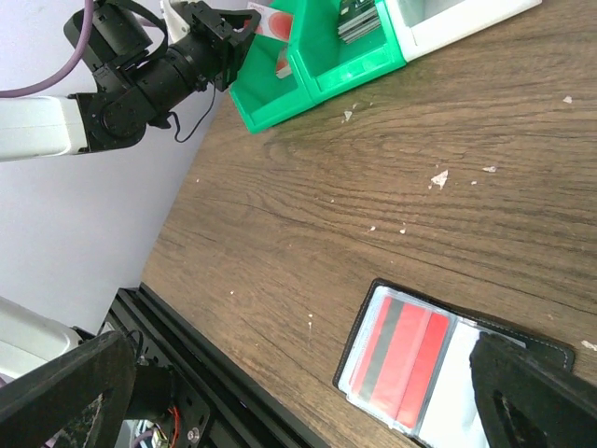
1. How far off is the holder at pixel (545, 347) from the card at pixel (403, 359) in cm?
9.5
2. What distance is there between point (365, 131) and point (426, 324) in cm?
23.2
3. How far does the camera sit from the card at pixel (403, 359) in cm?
28.1
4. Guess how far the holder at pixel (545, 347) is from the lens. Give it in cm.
23.3
